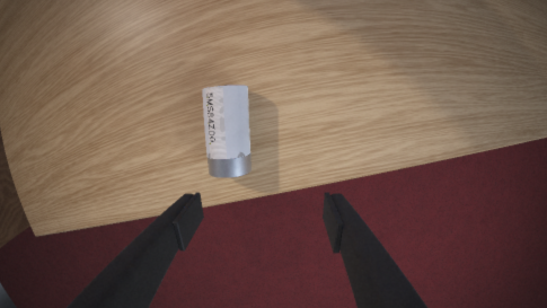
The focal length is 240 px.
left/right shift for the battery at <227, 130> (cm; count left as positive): 2
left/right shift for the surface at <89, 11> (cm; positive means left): 14
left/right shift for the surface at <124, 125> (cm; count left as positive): 10
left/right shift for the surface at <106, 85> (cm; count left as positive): 12
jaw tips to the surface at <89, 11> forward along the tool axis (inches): 2
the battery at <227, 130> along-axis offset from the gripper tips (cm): 2
